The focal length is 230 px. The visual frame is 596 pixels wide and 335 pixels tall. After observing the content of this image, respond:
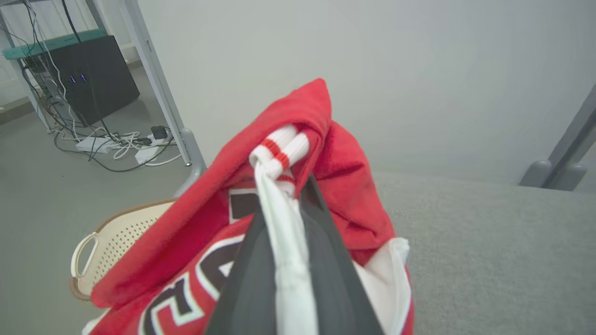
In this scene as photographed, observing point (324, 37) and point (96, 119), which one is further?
point (96, 119)

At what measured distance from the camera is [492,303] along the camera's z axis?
0.17 metres

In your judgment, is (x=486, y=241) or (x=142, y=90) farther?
(x=142, y=90)

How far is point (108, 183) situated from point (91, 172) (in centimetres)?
17.2

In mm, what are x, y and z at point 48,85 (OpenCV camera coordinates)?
(-1441, -444, 1239)

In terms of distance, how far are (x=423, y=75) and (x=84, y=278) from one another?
82.8cm

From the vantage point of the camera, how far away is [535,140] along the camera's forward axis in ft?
1.53

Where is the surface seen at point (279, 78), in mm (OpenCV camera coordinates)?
(-44, -203, 554)

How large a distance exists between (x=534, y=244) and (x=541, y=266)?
26 mm

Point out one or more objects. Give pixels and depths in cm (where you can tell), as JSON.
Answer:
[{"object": "cream perforated basket", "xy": [117, 232], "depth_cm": 59.7}, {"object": "black cabinet", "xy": [93, 75], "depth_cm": 141.4}, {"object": "ribbed white cuff", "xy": [281, 151]}]

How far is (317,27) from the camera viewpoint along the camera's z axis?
0.46 m

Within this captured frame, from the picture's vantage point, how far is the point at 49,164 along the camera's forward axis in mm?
1114

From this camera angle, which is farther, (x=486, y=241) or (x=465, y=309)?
(x=486, y=241)

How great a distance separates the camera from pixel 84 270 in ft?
1.57

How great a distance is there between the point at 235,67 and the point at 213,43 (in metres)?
0.07

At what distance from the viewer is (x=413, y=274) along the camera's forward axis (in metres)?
0.19

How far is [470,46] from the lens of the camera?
16.13 inches

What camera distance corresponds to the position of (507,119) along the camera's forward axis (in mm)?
462
